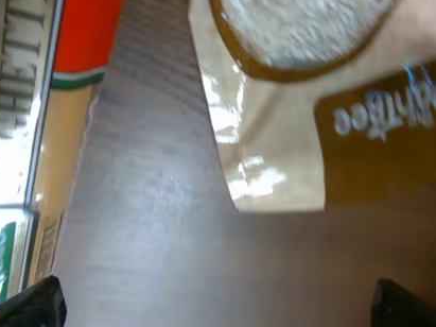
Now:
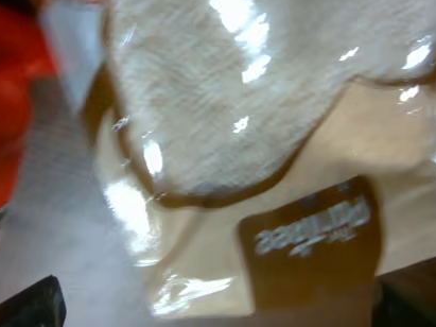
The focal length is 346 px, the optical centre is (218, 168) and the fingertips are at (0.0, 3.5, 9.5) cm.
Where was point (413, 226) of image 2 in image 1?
out of view
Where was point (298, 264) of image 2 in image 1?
[373, 150]
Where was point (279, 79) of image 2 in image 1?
out of view
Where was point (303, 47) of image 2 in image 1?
out of view
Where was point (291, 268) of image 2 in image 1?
[366, 153]
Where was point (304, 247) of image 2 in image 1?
[382, 131]
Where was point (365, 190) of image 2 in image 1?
out of view
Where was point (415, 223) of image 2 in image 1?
out of view
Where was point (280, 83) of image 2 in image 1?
out of view
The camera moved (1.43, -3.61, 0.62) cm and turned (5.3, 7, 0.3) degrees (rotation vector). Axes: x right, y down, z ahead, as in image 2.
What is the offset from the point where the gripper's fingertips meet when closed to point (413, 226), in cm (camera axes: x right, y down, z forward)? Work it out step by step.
Same point in image 1: out of view, so can't triangulate
Depth ~ 16.2 cm
Right of the camera = (x - centre x) * depth / focal length = (413 - 218) * 16.2 / 346 = 9.1 cm
Down from the camera = (y - centre y) * depth / focal length = (226 - 168) * 16.2 / 346 = 2.7 cm
Offset = (right, down, depth) - fingertips = (9.1, 2.7, 16.2) - (0.0, 3.5, 9.5) = (9.1, -0.8, 6.7) cm
Is that point where the fingertips would close? no
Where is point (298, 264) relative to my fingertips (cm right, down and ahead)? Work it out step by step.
Same point in image 1: (373, 150)
Lens distortion: small
Corrected for the turn = (373, 150) rotated by (-5.3, -7, -0.3) degrees = (325, 181)
Parallax in y = 181 - 264 = -83 px
Pixels from centre = 181 - 168 = 13 px
Depth = (focal length * move down - pixels from centre * move ahead) / parallax = (346 * (-3.61) - 13 * 0.62) / (-83) = (-1249.06 - 8.06) / (-83) = -1257.12 / (-83) = 15.1 cm
Right of the camera = (x - centre x) * depth / focal length = (298 - 218) * 15.1 / 346 = 3.5 cm
Down from the camera = (y - centre y) * depth / focal length = (264 - 168) * 15.1 / 346 = 4.2 cm
Offset = (right, down, depth) - fingertips = (3.5, 4.2, 15.1) - (0.0, 3.5, 9.5) = (3.5, 0.7, 5.6) cm
Is that point where the fingertips would close? no
